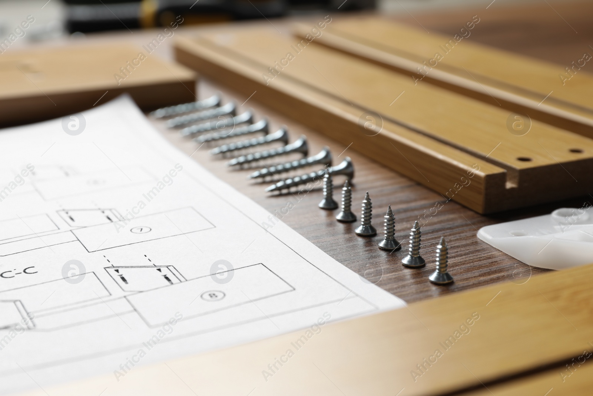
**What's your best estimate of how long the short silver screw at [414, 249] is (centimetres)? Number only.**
1.4

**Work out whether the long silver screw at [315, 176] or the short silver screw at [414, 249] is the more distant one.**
long silver screw

